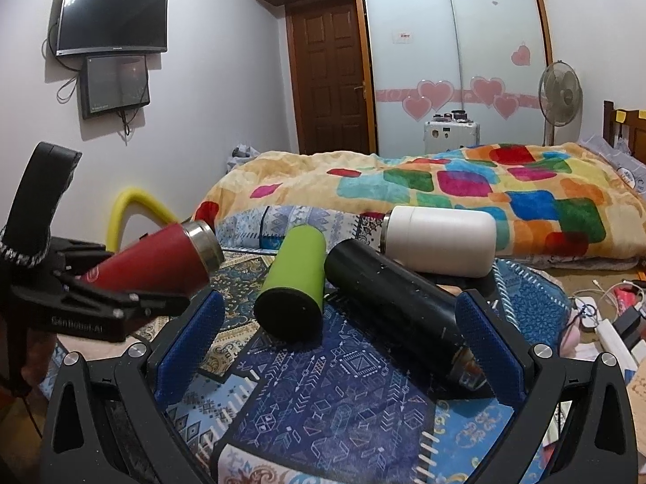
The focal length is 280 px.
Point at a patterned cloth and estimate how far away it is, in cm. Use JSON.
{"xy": [346, 388], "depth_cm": 19.4}
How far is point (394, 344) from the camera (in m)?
0.236
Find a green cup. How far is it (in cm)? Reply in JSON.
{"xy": [295, 290], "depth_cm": 23.4}
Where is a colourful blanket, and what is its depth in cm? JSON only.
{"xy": [458, 183], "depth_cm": 73.3}
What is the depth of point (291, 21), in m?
2.421
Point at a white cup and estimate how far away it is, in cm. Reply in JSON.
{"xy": [440, 239], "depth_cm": 29.5}
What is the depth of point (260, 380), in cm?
20.5
